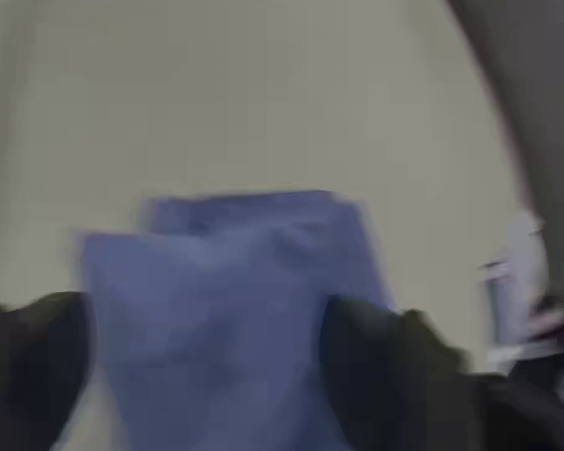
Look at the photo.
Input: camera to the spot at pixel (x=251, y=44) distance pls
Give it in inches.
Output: ~12.7 in
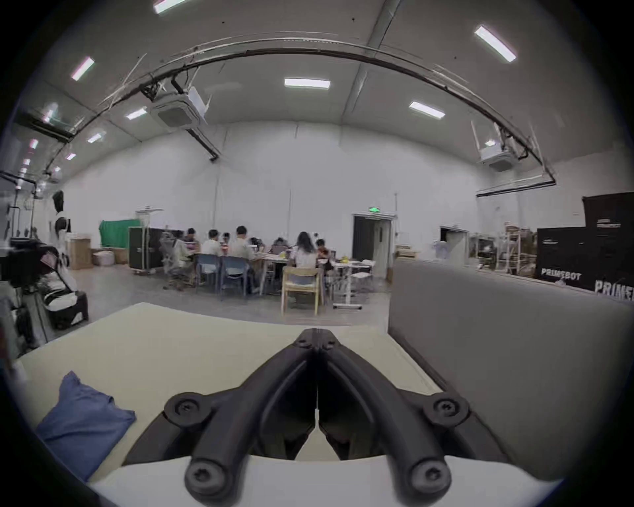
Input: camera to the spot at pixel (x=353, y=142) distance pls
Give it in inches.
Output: ~233.5 in
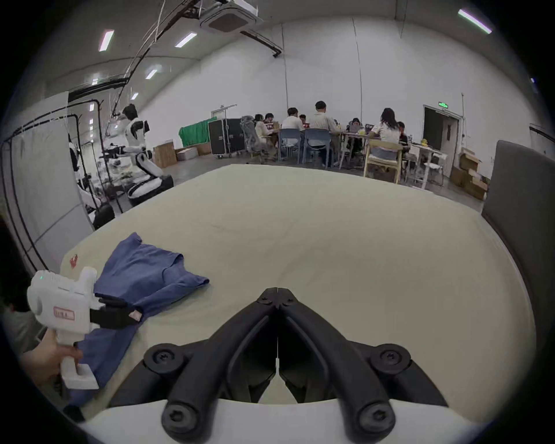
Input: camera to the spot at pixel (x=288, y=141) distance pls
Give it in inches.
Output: ~118.0 in
